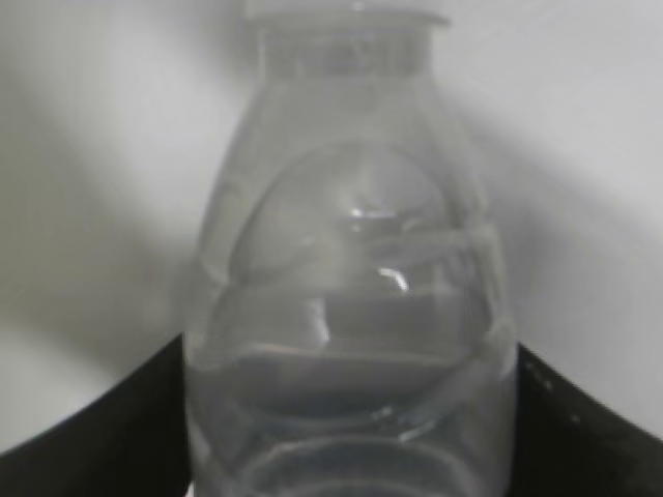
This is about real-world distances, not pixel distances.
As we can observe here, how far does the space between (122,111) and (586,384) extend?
0.138 metres

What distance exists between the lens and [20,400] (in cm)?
13.4

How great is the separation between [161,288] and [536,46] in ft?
0.346

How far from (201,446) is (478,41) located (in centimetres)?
10.6

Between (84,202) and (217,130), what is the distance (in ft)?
0.118

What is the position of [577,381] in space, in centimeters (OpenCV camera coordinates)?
(6.7, 4.1, 14.0)

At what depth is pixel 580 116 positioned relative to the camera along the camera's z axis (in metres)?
0.120

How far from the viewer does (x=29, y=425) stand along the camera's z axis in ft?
0.449

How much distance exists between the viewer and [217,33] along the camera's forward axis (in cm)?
11.2

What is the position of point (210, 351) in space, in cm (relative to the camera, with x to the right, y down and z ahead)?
(-2.8, 2.8, 11.8)

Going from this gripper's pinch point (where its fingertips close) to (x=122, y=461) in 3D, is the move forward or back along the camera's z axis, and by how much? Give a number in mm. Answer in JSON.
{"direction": "back", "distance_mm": 44}

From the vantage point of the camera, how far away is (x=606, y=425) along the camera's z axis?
0.079 metres

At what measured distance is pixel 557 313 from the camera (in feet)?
0.439

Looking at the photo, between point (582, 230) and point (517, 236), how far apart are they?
0.016 m

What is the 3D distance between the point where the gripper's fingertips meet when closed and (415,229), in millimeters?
41

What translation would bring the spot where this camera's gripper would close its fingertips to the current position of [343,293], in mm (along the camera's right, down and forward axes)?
(0, -19, 7)

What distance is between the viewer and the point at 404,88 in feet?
0.389

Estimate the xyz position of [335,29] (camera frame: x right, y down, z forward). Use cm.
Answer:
(0.1, -4.5, 11.5)

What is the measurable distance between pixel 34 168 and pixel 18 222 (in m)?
0.014

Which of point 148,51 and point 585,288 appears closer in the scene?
point 148,51

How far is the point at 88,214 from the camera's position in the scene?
0.122 metres

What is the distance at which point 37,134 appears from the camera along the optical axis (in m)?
0.116

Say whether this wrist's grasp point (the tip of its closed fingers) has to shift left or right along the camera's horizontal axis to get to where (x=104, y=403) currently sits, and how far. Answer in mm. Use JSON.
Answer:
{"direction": "left", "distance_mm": 41}
